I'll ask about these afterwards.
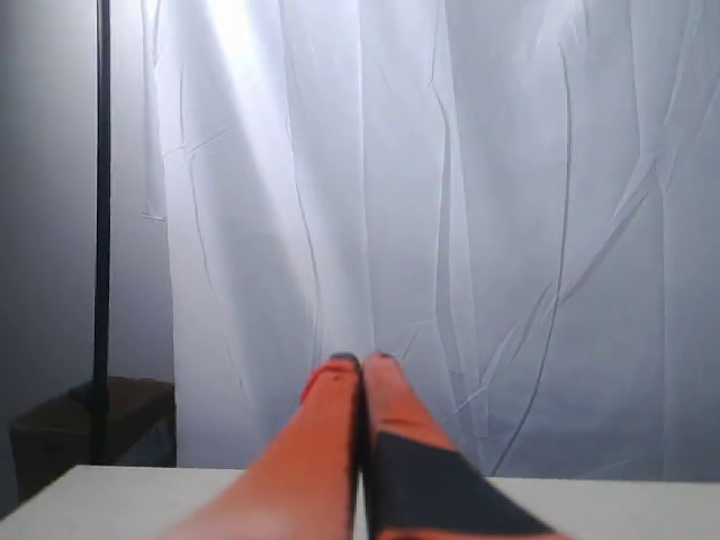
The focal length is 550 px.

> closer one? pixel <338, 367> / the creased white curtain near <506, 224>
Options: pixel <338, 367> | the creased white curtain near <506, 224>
pixel <338, 367>
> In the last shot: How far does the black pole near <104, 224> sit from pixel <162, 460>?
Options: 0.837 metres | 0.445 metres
0.445 metres
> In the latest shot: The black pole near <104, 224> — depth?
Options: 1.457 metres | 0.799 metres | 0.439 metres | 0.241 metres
0.799 metres
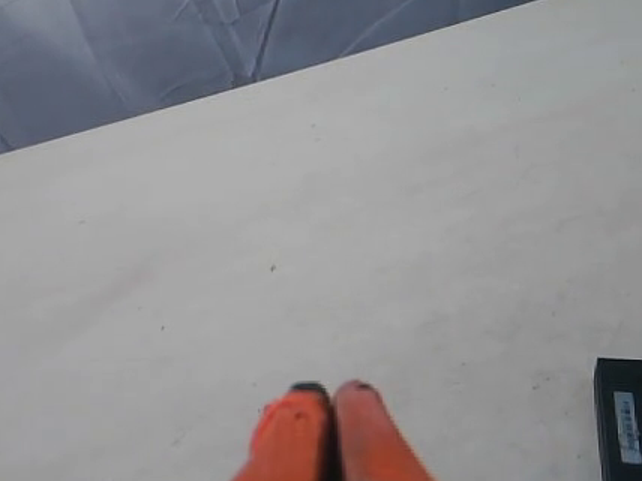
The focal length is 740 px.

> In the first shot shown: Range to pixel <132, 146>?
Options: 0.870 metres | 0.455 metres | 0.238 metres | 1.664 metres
0.870 metres
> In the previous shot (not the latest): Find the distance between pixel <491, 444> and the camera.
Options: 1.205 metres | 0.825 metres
0.825 metres
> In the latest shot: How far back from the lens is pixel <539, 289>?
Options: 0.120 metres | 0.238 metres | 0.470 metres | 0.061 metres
0.470 metres
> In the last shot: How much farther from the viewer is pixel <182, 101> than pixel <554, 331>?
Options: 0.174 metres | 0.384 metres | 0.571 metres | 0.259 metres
0.384 metres
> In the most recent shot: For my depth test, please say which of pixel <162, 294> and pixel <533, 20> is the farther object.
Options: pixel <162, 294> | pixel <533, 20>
pixel <533, 20>
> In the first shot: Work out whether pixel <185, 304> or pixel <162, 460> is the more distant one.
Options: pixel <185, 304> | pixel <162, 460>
pixel <162, 460>
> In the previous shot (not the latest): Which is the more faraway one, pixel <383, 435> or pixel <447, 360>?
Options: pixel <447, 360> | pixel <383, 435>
pixel <447, 360>
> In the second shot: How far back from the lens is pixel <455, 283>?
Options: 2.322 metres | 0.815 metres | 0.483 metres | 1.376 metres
0.483 metres
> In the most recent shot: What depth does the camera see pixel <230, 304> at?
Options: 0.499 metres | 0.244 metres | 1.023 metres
0.499 metres
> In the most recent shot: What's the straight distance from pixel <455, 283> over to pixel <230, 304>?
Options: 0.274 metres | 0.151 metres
0.151 metres
